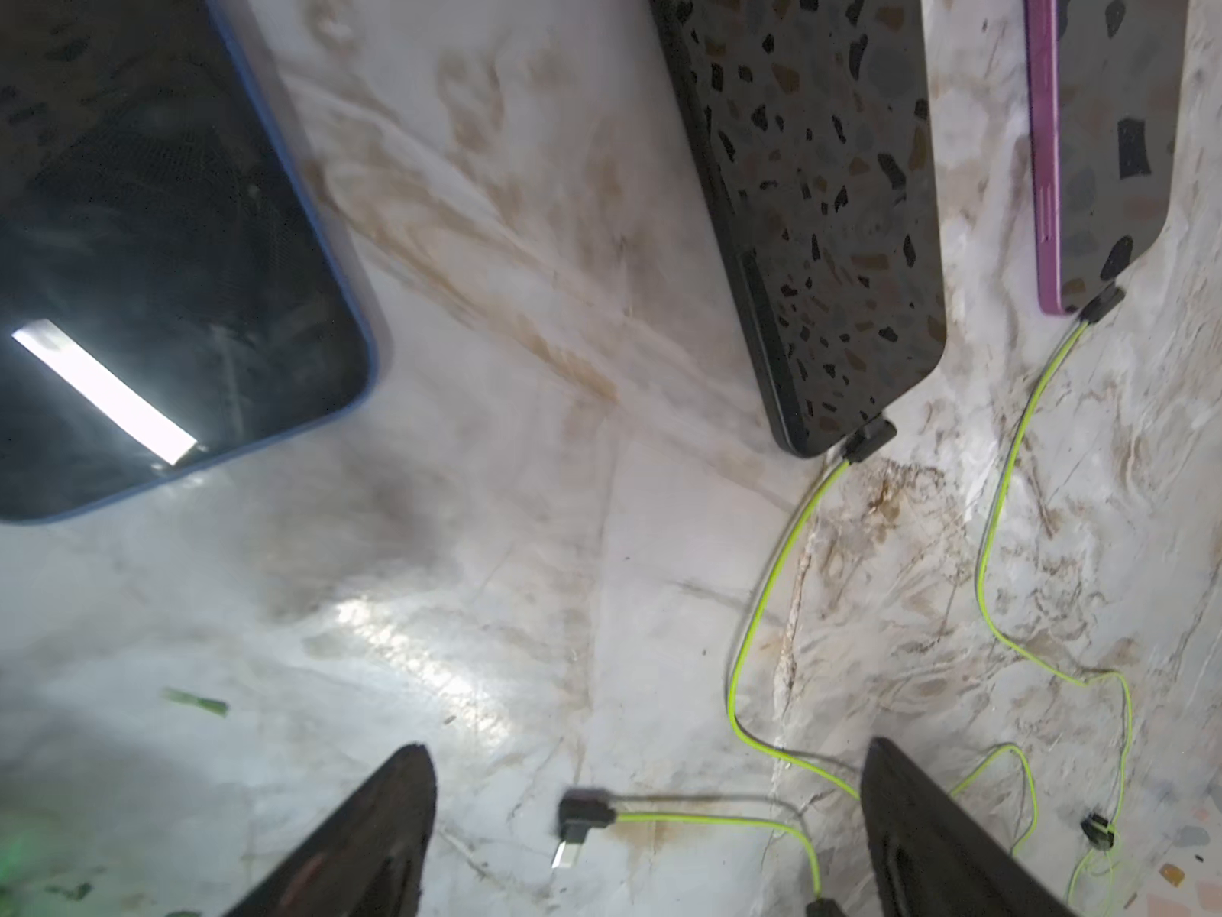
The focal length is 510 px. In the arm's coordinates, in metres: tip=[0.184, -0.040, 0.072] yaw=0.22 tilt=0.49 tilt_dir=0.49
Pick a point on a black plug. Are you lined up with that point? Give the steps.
Black plug: at (584, 810)
Spot straight below the gripper: (550, 598)
Error right in the picture ≈ 0.005 m
Error up in the picture ≈ -0.077 m
Picture right, in the arm's axes = (cos(yaw), sin(yaw)) = (cos(0.22), sin(0.22)) = (0.976, 0.218)
Picture up, in the arm's axes = (-sin(yaw), cos(yaw)) = (-0.218, 0.976)
Move = error right × picture right + error up × picture up = 0.005 × (0.976, 0.218) + (-0.077) × (-0.218, 0.976) = (0.022, -0.074) m
Target = tip + move = (0.184, -0.040) + (0.022, -0.074) = (0.206, -0.114) m
Length of the move = √(0.022² + (-0.074)²) = 0.077 m
Lined up (within 0.02 m)? 0.077 ≥ 0.02, so no
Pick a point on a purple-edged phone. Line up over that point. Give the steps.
Purple-edged phone: at (1104, 46)
Spot straight below the gripper: (550, 598)
Error right in the picture ≈ 0.189 m
Error up in the picture ≈ 0.146 m
Picture right, in the arm's axes = (cos(yaw), sin(yaw)) = (cos(0.22), sin(0.22)) = (0.976, 0.218)
Picture up, in the arm's axes = (-sin(yaw), cos(yaw)) = (-0.218, 0.976)
Move = error right × picture right + error up × picture up = 0.189 × (0.976, 0.218) + 0.146 × (-0.218, 0.976) = (0.153, 0.184) m
Target = tip + move = (0.184, -0.040) + (0.153, 0.184) = (0.337, 0.144) m
Length of the move = √(0.153² + 0.184²) = 0.239 m
Lined up before moving (within 0.02 m)? 0.239 ≥ 0.02, so no
